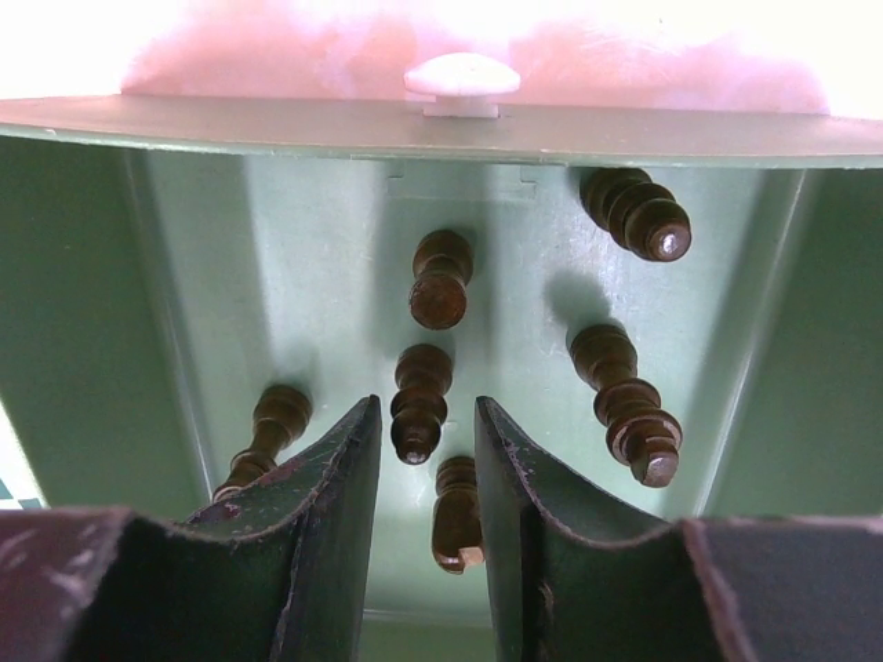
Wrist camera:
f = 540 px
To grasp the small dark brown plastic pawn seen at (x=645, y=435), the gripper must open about 1.5 centimetres.
